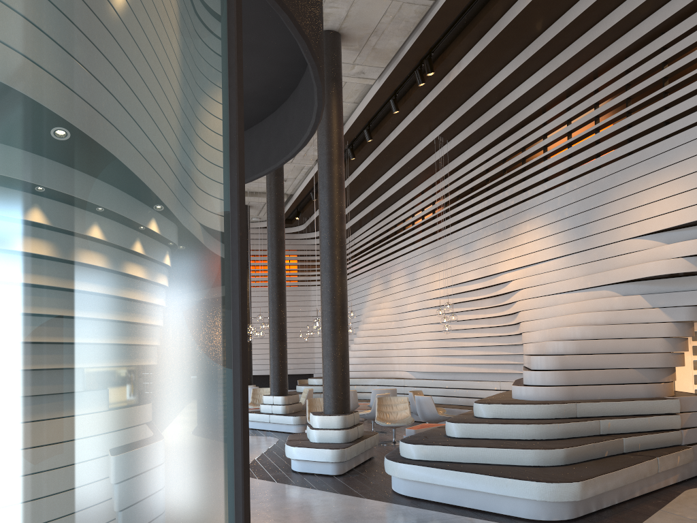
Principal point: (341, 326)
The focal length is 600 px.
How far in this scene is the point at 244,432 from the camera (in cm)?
132

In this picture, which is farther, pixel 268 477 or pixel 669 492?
pixel 268 477

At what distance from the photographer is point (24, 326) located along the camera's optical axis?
0.98 meters

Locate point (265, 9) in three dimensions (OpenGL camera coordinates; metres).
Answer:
(-0.27, 1.12, -2.12)

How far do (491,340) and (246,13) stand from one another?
33.7ft

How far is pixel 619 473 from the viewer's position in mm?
5615

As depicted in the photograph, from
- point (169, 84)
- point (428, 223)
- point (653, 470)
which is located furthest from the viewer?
point (428, 223)

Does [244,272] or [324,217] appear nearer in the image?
[244,272]

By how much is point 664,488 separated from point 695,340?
12.7 ft

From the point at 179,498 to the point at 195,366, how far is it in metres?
0.26

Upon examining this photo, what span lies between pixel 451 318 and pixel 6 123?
35.0ft

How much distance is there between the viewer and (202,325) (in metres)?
1.26

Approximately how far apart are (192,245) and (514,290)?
31.0 ft

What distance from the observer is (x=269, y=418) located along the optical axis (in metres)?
12.1

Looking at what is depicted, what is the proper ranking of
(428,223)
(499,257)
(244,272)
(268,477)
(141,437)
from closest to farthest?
(141,437)
(244,272)
(268,477)
(499,257)
(428,223)

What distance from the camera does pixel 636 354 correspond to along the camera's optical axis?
23.5ft

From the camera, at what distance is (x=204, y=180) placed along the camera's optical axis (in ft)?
4.22

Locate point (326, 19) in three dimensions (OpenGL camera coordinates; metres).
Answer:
(-0.20, 4.12, -8.05)

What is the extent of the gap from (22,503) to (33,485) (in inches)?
1.2

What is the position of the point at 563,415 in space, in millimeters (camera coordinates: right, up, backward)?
(2465, -981, -6650)

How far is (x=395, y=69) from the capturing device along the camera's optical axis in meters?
9.38

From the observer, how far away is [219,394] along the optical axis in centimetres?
130

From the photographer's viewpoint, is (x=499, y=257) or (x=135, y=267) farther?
(x=499, y=257)
